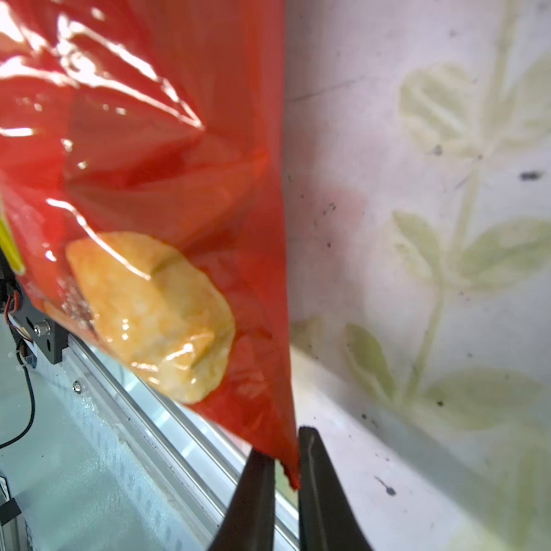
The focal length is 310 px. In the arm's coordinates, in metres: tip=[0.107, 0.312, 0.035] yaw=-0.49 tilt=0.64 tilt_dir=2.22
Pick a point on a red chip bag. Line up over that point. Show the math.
Red chip bag: pixel (109, 108)
Where the gripper would land: (323, 401)
Error right in the picture ≈ -0.018 m
Error up in the picture ≈ 0.085 m
Picture right, in the arm's axes = (cos(yaw), sin(yaw)) = (cos(-0.49), sin(-0.49)) = (0.882, -0.471)
Picture up, in the arm's axes = (-sin(yaw), cos(yaw)) = (0.471, 0.882)
Move = error right * picture right + error up * picture up = -0.018 * (0.882, -0.471) + 0.085 * (0.471, 0.882) = (0.024, 0.083) m
New position = tip + move = (0.107, 0.312) + (0.024, 0.083) = (0.131, 0.395) m
Distance to move = sqrt(0.024^2 + 0.083^2) = 0.086 m
Lined up before the move (within 0.02 m)? 0.086 >= 0.02, so no
